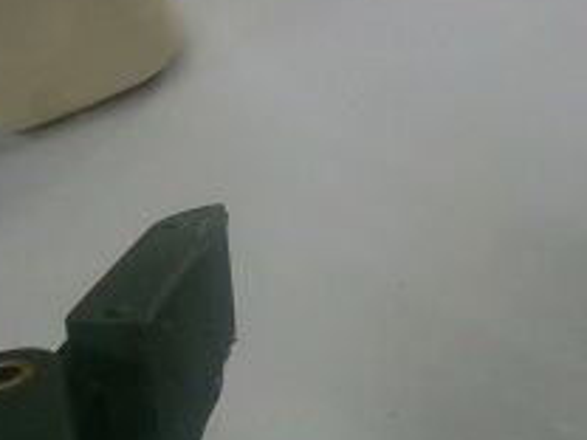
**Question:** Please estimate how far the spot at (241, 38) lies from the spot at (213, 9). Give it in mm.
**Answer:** 23 millimeters

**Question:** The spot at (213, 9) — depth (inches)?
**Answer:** 10.1 inches

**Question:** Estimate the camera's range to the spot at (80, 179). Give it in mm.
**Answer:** 220 millimeters

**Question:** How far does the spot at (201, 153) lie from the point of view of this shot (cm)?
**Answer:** 21.5 centimeters

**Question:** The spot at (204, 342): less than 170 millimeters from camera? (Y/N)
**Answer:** Y

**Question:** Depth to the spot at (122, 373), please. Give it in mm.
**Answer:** 71 millimeters

